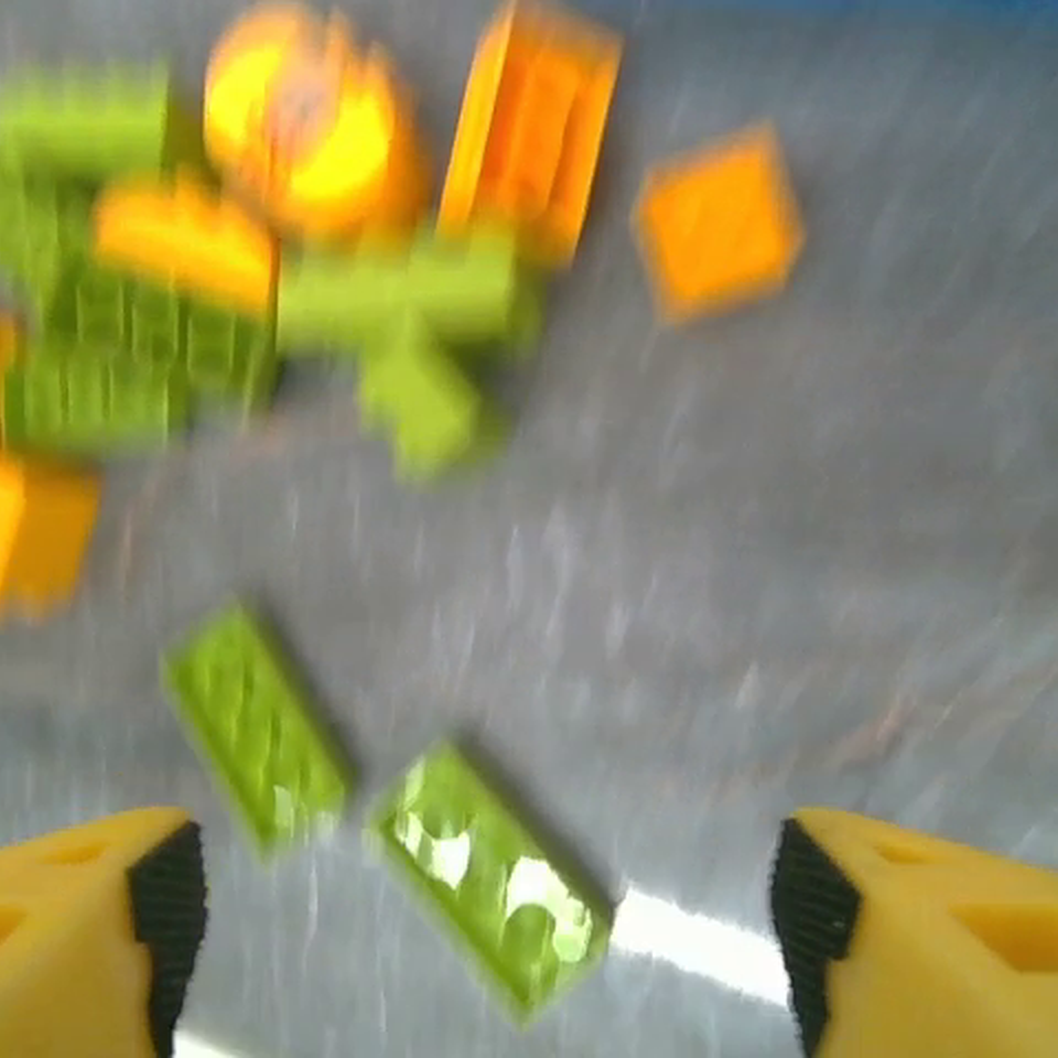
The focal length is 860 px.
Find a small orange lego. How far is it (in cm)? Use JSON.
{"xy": [7, 530], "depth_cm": 24.9}
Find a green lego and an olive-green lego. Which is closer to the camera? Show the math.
Green lego: pixel (532, 920), depth ≈ 22.0 cm
Olive-green lego: pixel (71, 402), depth ≈ 26.7 cm
Depths: 22.0 < 26.7
Answer: green lego
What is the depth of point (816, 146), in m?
0.217
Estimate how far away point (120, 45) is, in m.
0.285
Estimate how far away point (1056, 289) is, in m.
0.199
